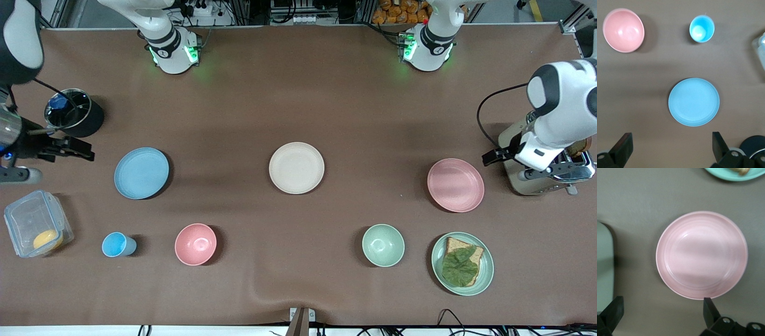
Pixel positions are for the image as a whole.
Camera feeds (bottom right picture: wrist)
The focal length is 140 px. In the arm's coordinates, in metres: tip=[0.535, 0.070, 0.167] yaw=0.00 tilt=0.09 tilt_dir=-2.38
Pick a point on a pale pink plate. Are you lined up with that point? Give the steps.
Pale pink plate: pixel (702, 255)
Going straight down, the gripper lands at: (672, 269)
Error right in the picture ≈ 0.070 m
Error up in the picture ≈ 0.034 m
Picture right, in the arm's axes = (cos(yaw), sin(yaw)) = (cos(0.00), sin(0.00)) = (1.000, 0.000)
Picture up, in the arm's axes = (-sin(yaw), cos(yaw)) = (0.000, 1.000)
Move = error right * picture right + error up * picture up = 0.070 * (1.000, 0.000) + 0.034 * (0.000, 1.000) = (0.070, 0.034) m
New position = tip + move = (0.535, 0.070) + (0.070, 0.034) = (0.605, 0.104) m
Length of the move = sqrt(0.070^2 + 0.034^2) = 0.078 m
Lined up (within 0.02 m)? 0.078 >= 0.02, so no
